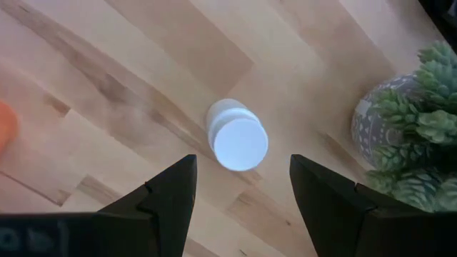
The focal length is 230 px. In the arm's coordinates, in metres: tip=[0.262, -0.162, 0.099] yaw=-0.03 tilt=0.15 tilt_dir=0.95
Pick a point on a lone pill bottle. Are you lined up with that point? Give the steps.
Lone pill bottle: pixel (237, 139)
Spot straight below the gripper: (238, 142)
Offset right in the picture ≈ 0.000 m
Offset up in the picture ≈ 0.002 m
Picture right, in the arm's axes = (cos(yaw), sin(yaw)) = (cos(-0.03), sin(-0.03)) = (1.000, -0.030)
Picture up, in the arm's axes = (-sin(yaw), cos(yaw)) = (0.030, 1.000)
Move = offset right × picture right + offset up × picture up = 0.000 × (1.000, -0.030) + 0.002 × (0.030, 1.000) = (0.000, 0.002) m
Goal = tip + move = (0.262, -0.162) + (0.000, 0.002) = (0.262, -0.160) m
Distance to move = √(0.000² + 0.002²) = 0.002 m
Lined up (within 0.02 m)? 0.002 < 0.02, so yes
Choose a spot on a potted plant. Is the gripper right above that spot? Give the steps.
Potted plant: pixel (412, 121)
Spot straight below the gripper: (238, 142)
Offset right in the picture ≈ 0.109 m
Offset up in the picture ≈ 0.015 m
Picture right, in the arm's axes = (cos(yaw), sin(yaw)) = (cos(-0.03), sin(-0.03)) = (1.000, -0.030)
Picture up, in the arm's axes = (-sin(yaw), cos(yaw)) = (0.030, 1.000)
Move = offset right × picture right + offset up × picture up = 0.109 × (1.000, -0.030) + 0.015 × (0.030, 1.000) = (0.109, 0.012) m
Goal = tip + move = (0.262, -0.162) + (0.109, 0.012) = (0.371, -0.150) m
Distance to move = √(0.109² + 0.012²) = 0.110 m
Lined up (within 0.02 m)? 0.110 ≥ 0.02, so no
